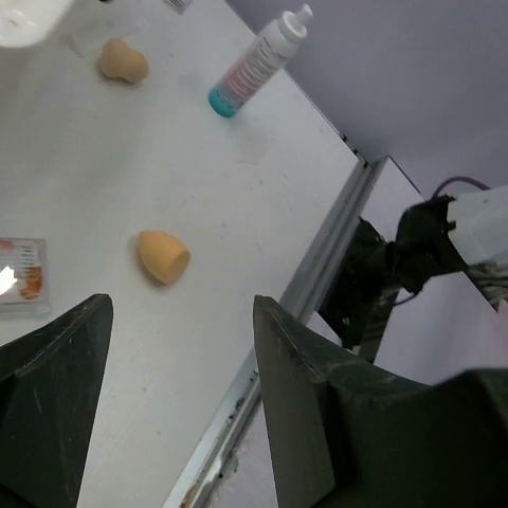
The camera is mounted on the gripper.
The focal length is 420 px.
Question: Is the tan egg-shaped sponge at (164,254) more than 48 cm distant from the gripper fingertips along a straight line? (Y/N)
Answer: N

Question: To place the tan egg-shaped sponge at the white-and-blue bottle, which direction across the image would it travel, left or right?
Answer: right

Question: To place the tan egg-shaped sponge at the white-and-blue bottle, would a person move it down or up in the picture?
Answer: up

